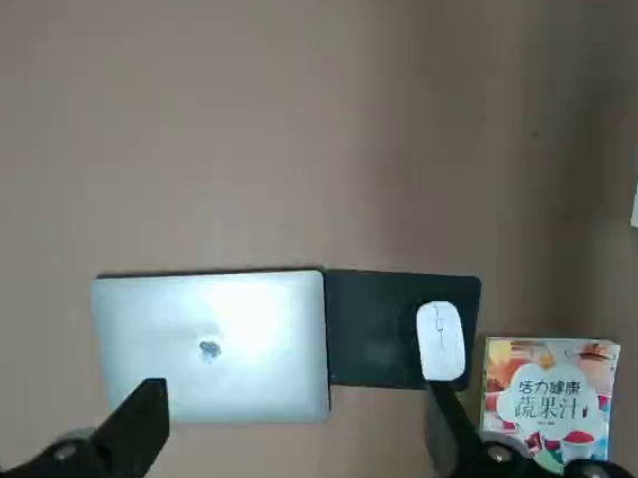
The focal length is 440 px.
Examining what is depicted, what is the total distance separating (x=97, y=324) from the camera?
0.582 metres

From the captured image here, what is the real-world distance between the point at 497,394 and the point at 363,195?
324mm

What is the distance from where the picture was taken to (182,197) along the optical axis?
560 millimetres

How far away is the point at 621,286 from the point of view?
22.51 inches

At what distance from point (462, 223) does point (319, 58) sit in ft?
0.895

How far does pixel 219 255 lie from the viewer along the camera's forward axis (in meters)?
0.572

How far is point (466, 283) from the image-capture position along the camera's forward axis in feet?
1.878

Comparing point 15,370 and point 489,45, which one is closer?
point 489,45

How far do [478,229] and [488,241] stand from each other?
22 millimetres

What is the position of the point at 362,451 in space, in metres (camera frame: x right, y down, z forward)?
(0.062, 0.302, 0.615)

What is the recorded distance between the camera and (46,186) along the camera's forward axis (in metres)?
0.561

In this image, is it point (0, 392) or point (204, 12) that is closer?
point (204, 12)

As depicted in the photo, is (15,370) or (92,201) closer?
(92,201)

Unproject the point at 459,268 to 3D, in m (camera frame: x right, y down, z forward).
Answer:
(0.184, 0.039, 0.570)

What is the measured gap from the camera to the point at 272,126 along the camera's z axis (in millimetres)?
544

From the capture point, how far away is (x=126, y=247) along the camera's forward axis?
572 mm

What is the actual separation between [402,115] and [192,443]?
532 millimetres

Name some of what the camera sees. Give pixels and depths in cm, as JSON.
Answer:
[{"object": "laptop", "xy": [210, 346], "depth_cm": 57.9}, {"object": "book", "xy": [549, 401], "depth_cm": 58.3}]
